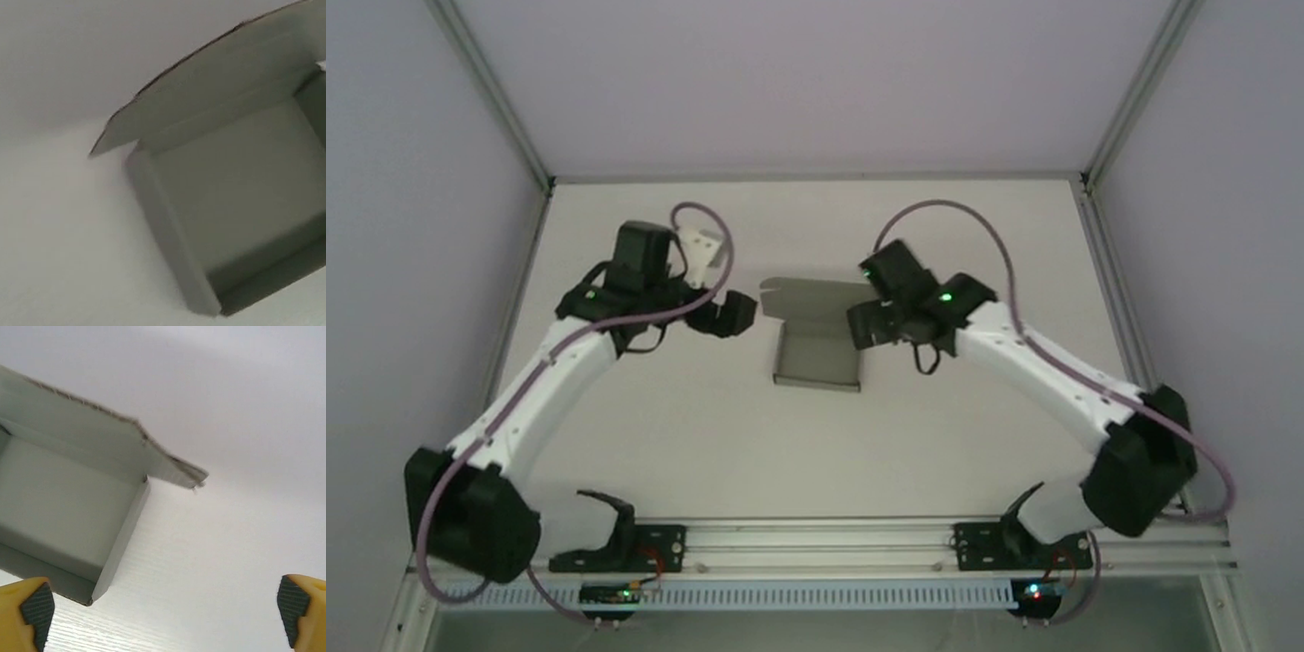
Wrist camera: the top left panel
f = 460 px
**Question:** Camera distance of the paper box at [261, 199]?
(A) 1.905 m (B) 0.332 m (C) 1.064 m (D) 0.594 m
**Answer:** B

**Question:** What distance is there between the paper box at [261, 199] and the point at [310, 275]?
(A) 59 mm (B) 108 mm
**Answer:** A

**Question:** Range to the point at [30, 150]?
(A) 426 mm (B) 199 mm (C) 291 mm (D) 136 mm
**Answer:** C

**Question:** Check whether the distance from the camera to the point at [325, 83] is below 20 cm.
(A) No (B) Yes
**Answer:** A

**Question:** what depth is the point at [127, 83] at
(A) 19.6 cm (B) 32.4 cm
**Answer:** B

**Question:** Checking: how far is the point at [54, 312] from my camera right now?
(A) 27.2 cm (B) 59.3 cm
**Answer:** A

